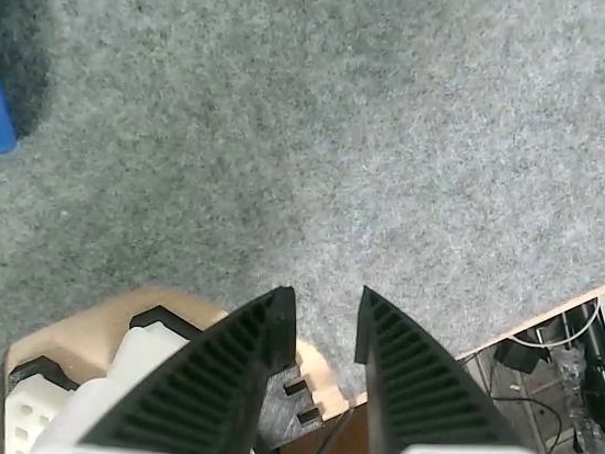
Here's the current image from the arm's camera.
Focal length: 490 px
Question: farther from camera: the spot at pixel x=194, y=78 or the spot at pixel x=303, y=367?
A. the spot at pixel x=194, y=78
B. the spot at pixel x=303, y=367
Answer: B

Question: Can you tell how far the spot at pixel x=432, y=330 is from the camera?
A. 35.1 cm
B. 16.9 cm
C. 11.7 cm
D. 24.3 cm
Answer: D

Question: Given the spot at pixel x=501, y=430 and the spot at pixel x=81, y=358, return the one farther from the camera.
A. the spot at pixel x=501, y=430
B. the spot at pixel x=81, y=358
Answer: B

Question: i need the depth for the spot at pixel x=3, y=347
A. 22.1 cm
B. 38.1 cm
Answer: A

